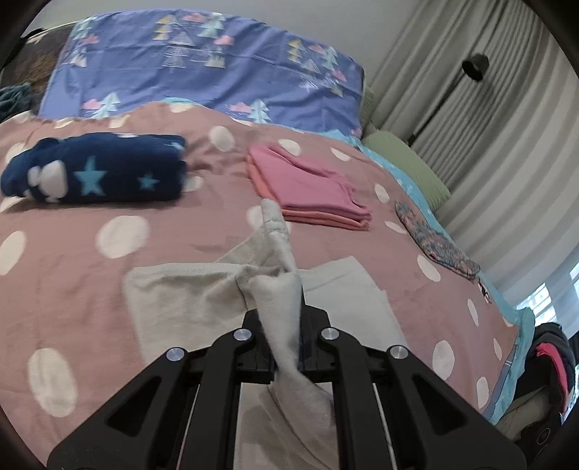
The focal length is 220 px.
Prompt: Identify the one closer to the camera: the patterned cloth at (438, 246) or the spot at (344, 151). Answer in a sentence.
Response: That's the patterned cloth at (438, 246).

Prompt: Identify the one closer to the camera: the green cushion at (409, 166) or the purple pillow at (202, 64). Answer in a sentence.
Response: That's the purple pillow.

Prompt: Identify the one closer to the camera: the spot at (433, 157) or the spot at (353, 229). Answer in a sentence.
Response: That's the spot at (353, 229).

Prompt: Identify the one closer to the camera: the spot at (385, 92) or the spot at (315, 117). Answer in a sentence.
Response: That's the spot at (315, 117).

